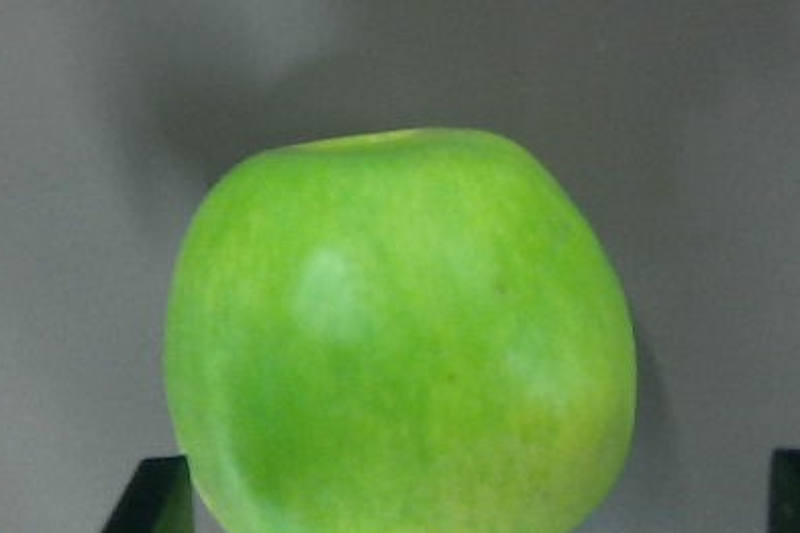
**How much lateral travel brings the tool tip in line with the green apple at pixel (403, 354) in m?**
left: 0.012 metres

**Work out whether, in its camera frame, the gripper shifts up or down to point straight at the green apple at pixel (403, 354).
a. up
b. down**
a.

